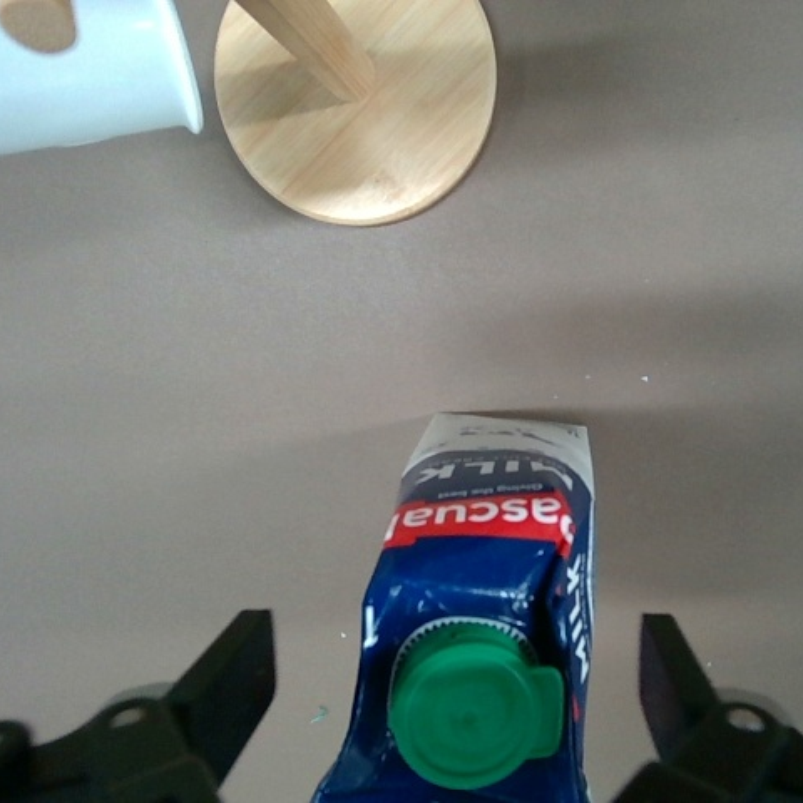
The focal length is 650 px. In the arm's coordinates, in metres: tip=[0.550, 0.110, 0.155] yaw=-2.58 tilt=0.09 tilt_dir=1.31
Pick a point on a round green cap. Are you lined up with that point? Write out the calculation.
Round green cap: at (475, 711)
Where the gripper would land: (456, 653)
Error right in the image ≈ 0.009 m
Error up in the image ≈ 0.009 m (as if seen from straight overhead; perspective puts the point's pixel below the landing spot)
Image right, in the arm's axes = (cos(yaw), sin(yaw)) = (cos(-2.58), sin(-2.58)) = (-0.846, -0.533)
Image up, in the arm's axes = (-sin(yaw), cos(yaw)) = (0.533, -0.846)
Move = error right × image right + error up × image up = 0.009 × (-0.846, -0.533) + 0.009 × (0.533, -0.846) = (-0.003, -0.012) m
Target = tip + move = (0.550, 0.110) + (-0.003, -0.012) = (0.547, 0.098) m
Length of the move = √((-0.003)² + (-0.012)²) = 0.012 m
Lined up (within 0.02 m)? 0.012 < 0.02, so yes
